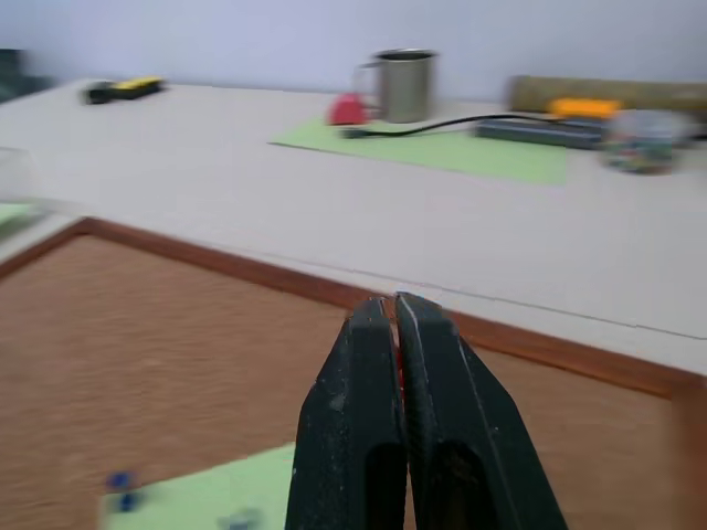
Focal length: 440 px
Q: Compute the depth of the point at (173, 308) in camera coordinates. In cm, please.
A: 24.0 centimeters
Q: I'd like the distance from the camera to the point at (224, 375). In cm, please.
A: 19.8 centimeters
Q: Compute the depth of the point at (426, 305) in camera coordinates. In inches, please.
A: 3.4 inches
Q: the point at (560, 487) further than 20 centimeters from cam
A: no
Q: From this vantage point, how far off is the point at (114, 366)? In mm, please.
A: 206 millimeters
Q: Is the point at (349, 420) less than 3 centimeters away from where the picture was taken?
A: no
